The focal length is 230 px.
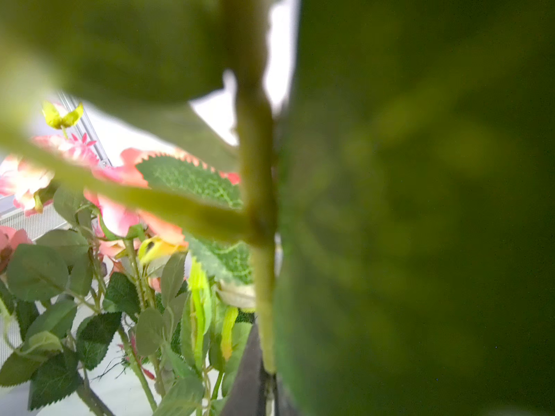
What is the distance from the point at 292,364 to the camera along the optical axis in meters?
0.070

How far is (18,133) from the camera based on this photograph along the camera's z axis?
7.6 centimetres

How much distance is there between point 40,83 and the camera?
69mm

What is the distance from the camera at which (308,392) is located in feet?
0.206

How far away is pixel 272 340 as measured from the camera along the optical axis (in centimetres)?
7.7

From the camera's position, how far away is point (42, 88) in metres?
0.071

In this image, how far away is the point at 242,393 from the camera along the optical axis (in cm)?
6.2
